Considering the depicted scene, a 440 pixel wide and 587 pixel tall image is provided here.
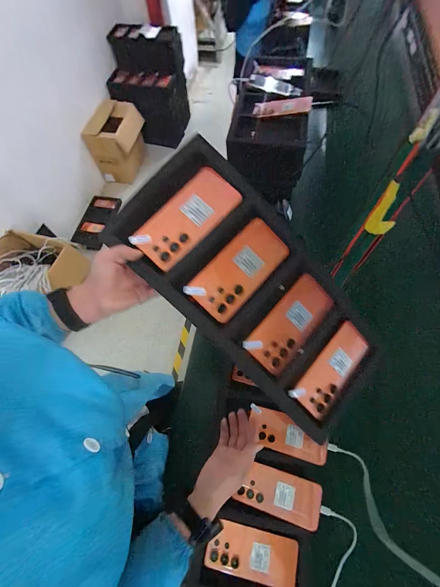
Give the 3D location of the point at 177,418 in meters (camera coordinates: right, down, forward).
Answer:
(-0.098, 0.301, 0.547)

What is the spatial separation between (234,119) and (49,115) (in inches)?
47.76

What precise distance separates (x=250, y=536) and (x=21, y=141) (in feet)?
6.59

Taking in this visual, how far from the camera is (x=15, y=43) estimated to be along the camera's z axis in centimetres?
130.3

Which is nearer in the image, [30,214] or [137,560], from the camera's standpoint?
[137,560]

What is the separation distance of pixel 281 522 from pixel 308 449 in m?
0.14

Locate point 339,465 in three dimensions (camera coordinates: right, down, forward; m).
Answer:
(0.240, 0.343, 0.428)

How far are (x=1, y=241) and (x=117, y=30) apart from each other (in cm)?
179.2

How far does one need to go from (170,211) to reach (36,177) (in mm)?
1646

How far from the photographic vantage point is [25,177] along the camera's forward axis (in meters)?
1.56

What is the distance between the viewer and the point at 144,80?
2.06 meters

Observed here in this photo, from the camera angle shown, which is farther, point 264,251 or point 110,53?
point 110,53

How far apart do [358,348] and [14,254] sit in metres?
1.56

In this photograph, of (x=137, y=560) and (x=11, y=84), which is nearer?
(x=137, y=560)

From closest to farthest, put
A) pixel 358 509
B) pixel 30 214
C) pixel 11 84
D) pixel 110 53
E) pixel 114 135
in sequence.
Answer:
1. pixel 358 509
2. pixel 11 84
3. pixel 30 214
4. pixel 114 135
5. pixel 110 53

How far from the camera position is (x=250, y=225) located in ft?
1.29

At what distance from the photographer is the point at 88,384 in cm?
30.8

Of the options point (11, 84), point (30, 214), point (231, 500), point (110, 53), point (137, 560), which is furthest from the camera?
point (110, 53)

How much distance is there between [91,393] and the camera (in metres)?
0.31

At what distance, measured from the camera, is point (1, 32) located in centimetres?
129.3

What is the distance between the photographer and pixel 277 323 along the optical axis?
0.38 metres

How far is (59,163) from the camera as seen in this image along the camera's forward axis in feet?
5.19

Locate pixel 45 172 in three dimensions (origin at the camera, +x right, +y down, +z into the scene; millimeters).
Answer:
(-1021, -691, 1585)
